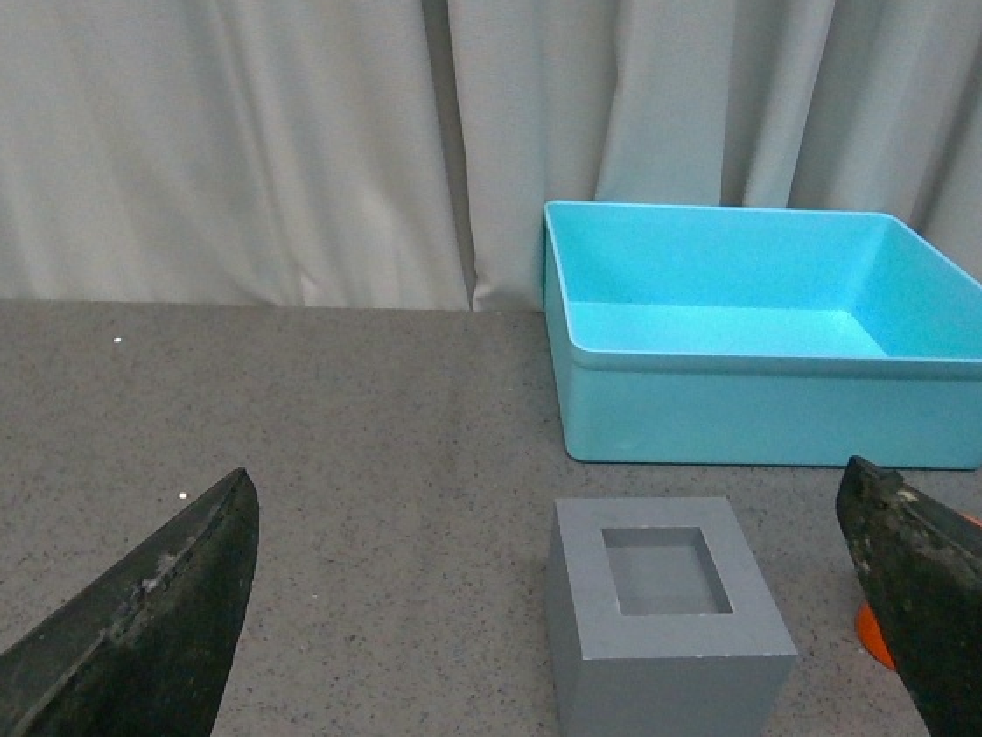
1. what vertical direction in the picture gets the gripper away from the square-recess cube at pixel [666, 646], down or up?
up
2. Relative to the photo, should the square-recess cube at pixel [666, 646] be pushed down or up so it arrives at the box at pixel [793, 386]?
up
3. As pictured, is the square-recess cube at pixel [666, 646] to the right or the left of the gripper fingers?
right
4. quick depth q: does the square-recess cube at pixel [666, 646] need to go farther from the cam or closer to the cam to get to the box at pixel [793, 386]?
farther
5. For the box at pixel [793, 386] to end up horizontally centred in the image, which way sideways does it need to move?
left
